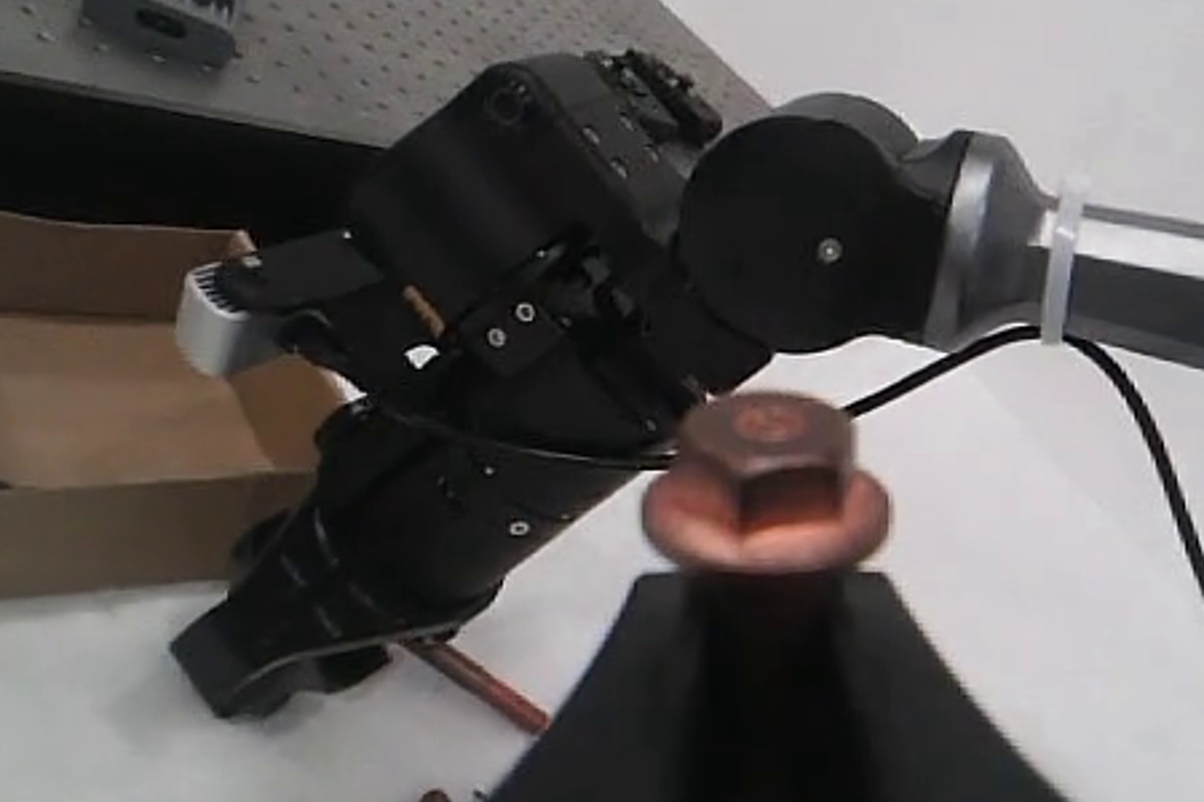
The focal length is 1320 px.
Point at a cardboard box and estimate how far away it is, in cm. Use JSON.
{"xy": [62, 458], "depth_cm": 47.3}
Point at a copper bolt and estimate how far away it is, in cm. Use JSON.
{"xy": [450, 661], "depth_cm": 47.7}
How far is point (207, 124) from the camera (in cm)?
62.2
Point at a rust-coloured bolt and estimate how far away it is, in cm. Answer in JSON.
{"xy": [763, 493], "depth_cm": 9.8}
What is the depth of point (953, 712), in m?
0.090
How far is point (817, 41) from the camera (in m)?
1.111
